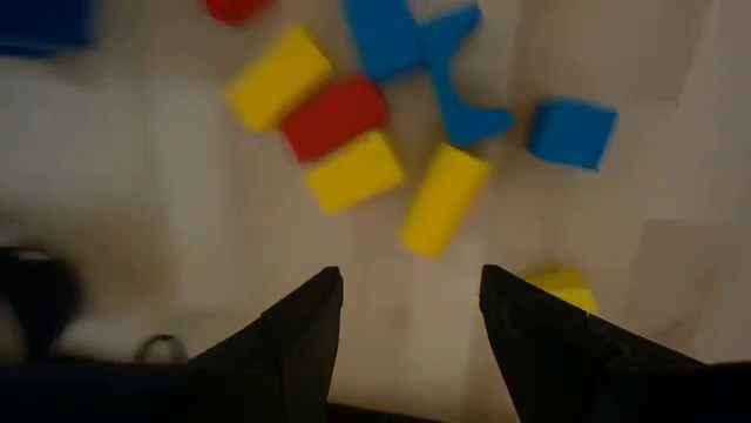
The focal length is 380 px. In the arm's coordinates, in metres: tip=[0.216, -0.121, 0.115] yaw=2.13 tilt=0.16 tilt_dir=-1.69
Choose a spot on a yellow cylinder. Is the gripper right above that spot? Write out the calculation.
Yellow cylinder: at (444, 201)
Where the gripper would land: (421, 204)
Gap right in the image: about 0.012 m
Gap up in the image: about 0.003 m
Image right, in the arm's axes = (cos(yaw), sin(yaw)) = (cos(2.13), sin(2.13)) = (-0.531, 0.848)
Image up, in the arm's axes = (-sin(yaw), cos(yaw)) = (-0.848, -0.531)
Move = gap right * image right + gap up * image up = 0.012 * (-0.531, 0.848) + 0.003 * (-0.848, -0.531) = (-0.009, 0.009) m
Target = tip + move = (0.216, -0.121) + (-0.009, 0.009) = (0.207, -0.112) m
Length of the move = sqrt((-0.009)^2 + 0.009^2) = 0.013 m
Lined up (within 0.02 m)? 0.013 < 0.02, so yes
